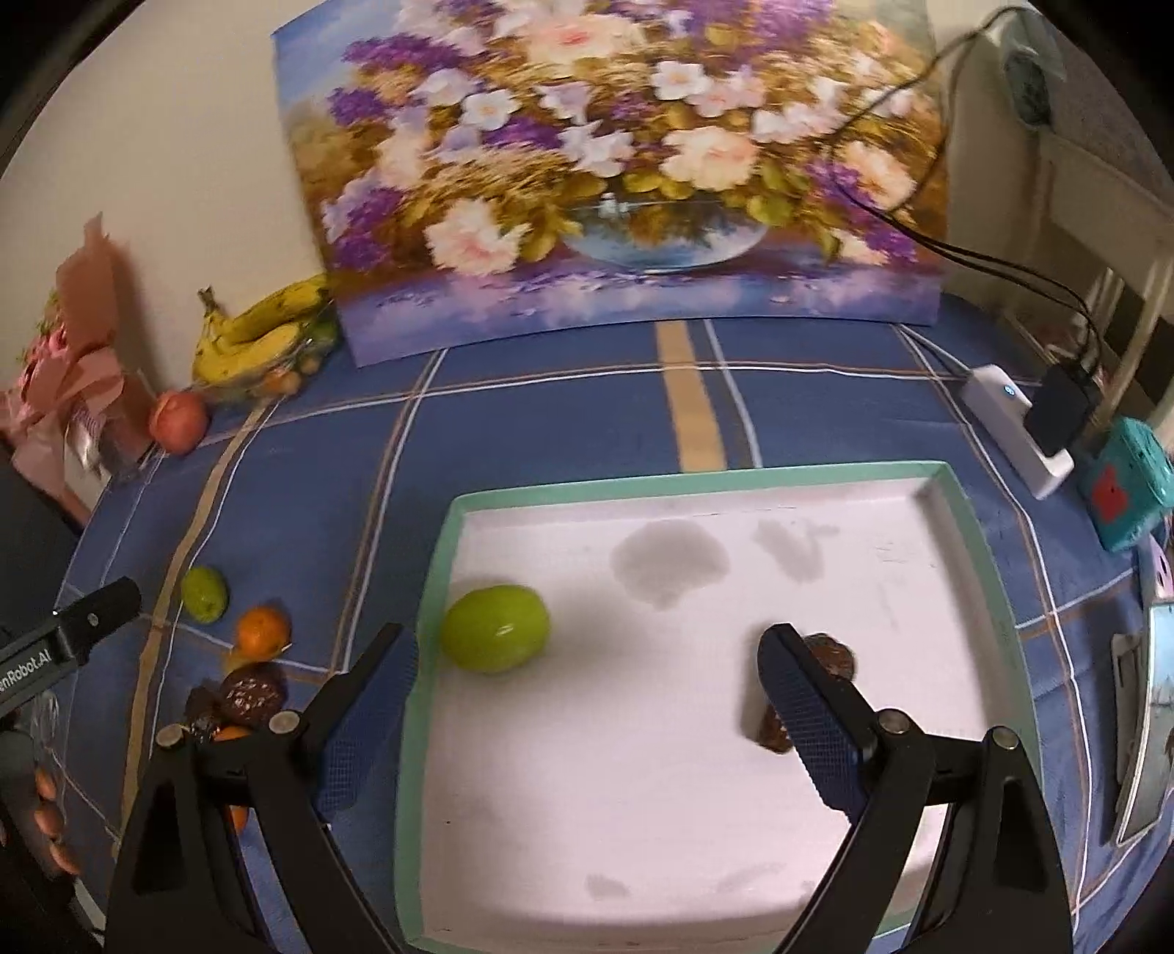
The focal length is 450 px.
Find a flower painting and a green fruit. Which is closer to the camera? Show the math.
Flower painting: at (507, 166), depth ≈ 27.6 cm
Green fruit: at (495, 627), depth ≈ 18.6 cm
Depths: 18.6 < 27.6
Closer: green fruit
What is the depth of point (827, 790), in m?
0.064
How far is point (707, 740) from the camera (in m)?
0.173
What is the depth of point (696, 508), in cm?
23.9
